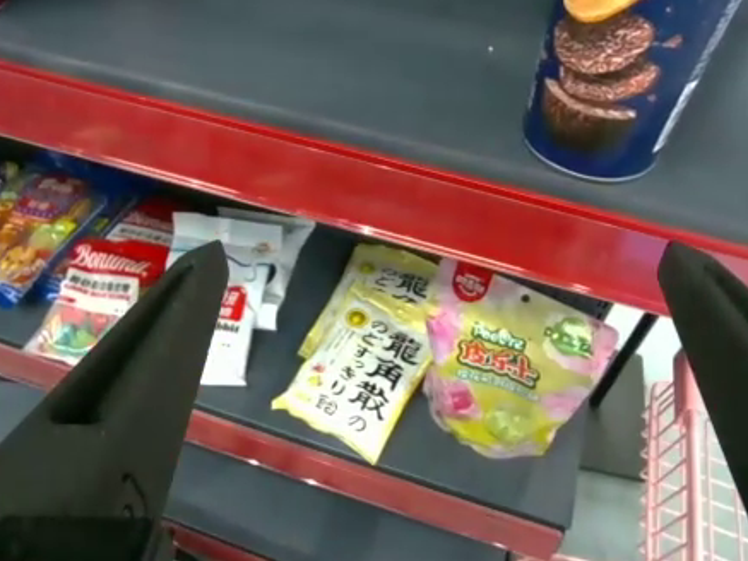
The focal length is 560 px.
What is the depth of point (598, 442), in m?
1.13
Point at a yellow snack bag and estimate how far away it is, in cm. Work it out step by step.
Pixel: (348, 394)
Opposite edges: (324, 431), (398, 300)
Span in the image = sqrt((398 - 324)^2 + (431 - 300)^2) = 150 px
Real span ≈ 18.2 cm
Depth = focal length * real span / span in the image = 560 * 18.2 / 150 = 67.9 cm
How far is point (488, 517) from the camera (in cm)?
60.4
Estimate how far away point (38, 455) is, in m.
0.07
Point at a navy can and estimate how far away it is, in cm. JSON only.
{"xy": [635, 29], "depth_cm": 20.7}
